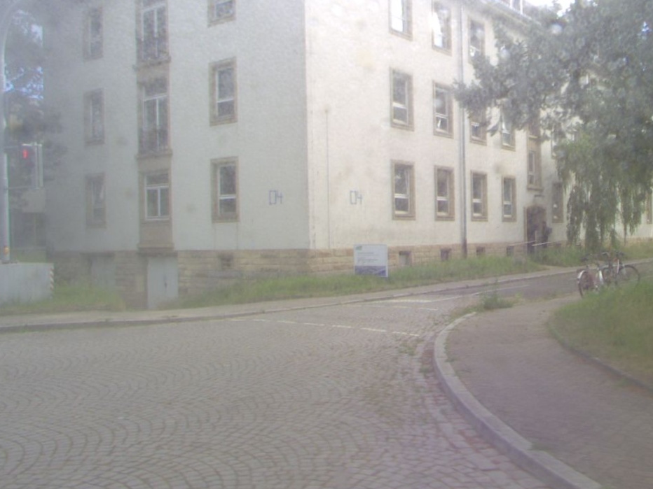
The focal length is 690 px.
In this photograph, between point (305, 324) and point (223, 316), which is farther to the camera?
point (223, 316)

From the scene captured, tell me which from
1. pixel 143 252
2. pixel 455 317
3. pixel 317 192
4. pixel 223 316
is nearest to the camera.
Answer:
pixel 455 317

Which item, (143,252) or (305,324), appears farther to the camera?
(143,252)

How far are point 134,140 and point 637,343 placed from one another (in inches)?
1008

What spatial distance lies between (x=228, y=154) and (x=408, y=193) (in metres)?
7.06

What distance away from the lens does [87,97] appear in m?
32.2

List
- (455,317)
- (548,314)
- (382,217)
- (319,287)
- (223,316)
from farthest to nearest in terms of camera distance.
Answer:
(382,217) > (319,287) > (223,316) > (455,317) > (548,314)

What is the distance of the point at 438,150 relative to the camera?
2882cm

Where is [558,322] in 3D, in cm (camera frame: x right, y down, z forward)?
(345, 113, 990)

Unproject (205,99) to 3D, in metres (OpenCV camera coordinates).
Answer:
(-4.40, -5.24, 26.79)

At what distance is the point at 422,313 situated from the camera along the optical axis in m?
13.5

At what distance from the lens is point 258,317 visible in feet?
44.8

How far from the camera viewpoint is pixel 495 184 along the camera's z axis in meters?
32.4

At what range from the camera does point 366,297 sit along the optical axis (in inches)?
700

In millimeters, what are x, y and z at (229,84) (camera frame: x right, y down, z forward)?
(-3514, -5737, 26501)

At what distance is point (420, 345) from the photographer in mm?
9881

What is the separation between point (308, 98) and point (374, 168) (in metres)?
3.93

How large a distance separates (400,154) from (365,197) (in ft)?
8.97

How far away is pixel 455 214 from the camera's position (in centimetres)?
2972

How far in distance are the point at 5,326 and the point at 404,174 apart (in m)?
16.9

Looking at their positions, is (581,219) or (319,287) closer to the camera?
(319,287)

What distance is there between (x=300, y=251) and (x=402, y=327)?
39.2ft

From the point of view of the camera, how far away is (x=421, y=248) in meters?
27.9
